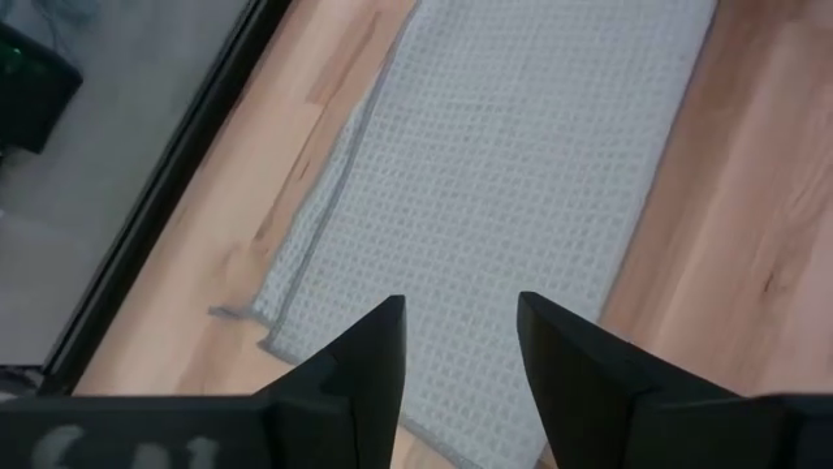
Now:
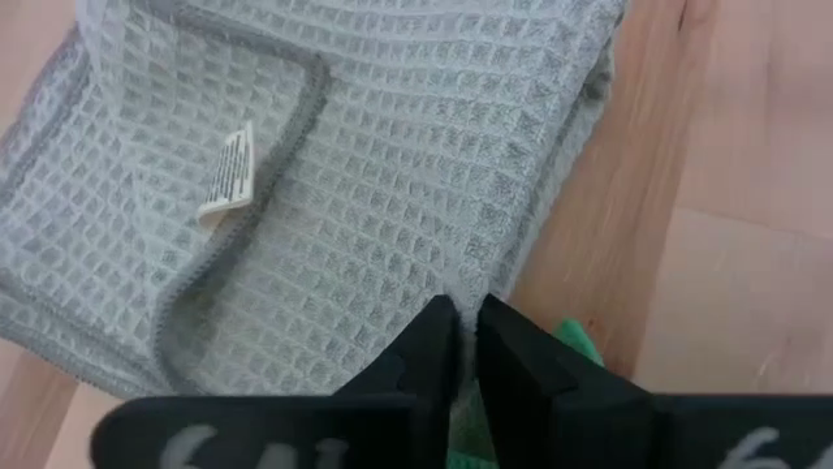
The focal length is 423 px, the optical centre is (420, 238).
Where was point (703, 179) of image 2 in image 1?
hidden
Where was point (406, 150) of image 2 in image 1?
hidden
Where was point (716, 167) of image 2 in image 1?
hidden
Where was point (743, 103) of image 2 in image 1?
[811, 359]
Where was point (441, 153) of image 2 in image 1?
hidden
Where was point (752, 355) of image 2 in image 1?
out of view
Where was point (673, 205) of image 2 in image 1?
hidden
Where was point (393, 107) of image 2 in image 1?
hidden
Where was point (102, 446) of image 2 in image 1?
on the gripper
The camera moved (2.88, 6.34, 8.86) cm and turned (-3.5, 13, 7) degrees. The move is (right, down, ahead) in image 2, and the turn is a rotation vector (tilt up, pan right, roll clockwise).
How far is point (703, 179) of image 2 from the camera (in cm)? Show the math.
Same point in image 1: hidden, so can't triangulate
Estimated depth ≈ 12.6 cm
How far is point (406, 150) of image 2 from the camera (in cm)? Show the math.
Same point in image 1: hidden, so can't triangulate
Estimated depth ≈ 12.4 cm
